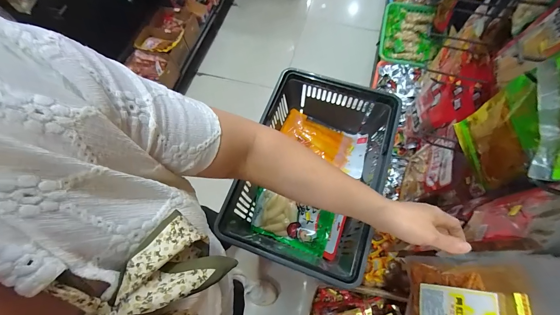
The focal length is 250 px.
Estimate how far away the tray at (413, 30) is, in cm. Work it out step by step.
Edge pixels: (410, 3), (410, 65)
Physical span ≈ 31.3 cm
Span in the image = 65 − 3 = 62 px
Depth = focal length × physical span / span in the image = 250 × 31.3 / 62 = 126.2 cm
